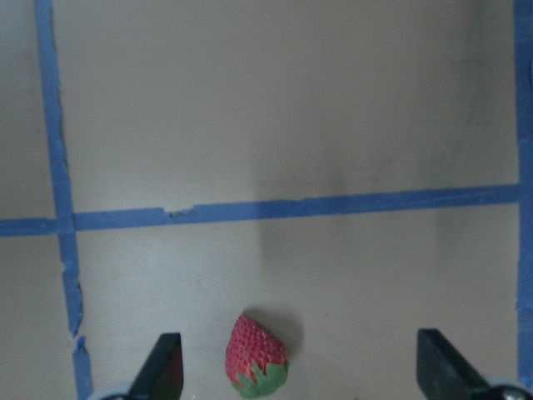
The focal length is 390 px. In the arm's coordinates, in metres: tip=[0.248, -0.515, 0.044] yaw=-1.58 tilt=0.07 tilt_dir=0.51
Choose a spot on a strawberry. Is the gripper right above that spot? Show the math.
Strawberry: at (256, 356)
Going straight down, the gripper lands at: (294, 303)
Gap right in the image ≈ -0.020 m
Gap up in the image ≈ -0.018 m
Image right, in the arm's axes = (cos(yaw), sin(yaw)) = (cos(-1.58), sin(-1.58)) = (-0.009, -1.000)
Image up, in the arm's axes = (-sin(yaw), cos(yaw)) = (1.000, -0.009)
Move = gap right × image right + gap up × image up = -0.020 × (-0.009, -1.000) + (-0.018) × (1.000, -0.009) = (-0.018, 0.020) m
Goal = tip + move = (0.248, -0.515) + (-0.018, 0.020) = (0.230, -0.495) m
Length of the move = √((-0.018)² + 0.020²) = 0.027 m
Lined up (within 0.02 m)? 0.027 ≥ 0.02, so no
